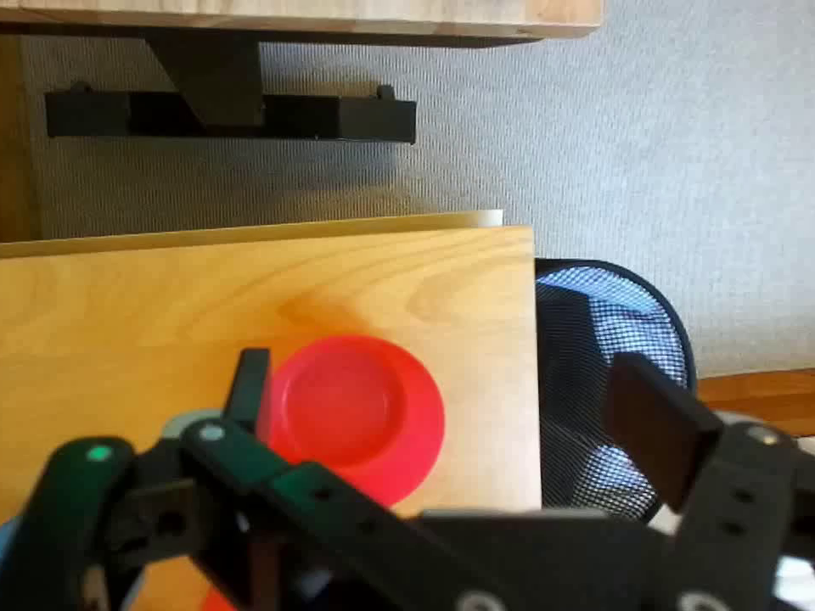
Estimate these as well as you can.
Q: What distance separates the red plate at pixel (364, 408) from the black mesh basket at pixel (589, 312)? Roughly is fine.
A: 57 cm
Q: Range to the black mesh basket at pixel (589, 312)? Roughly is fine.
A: 85 cm
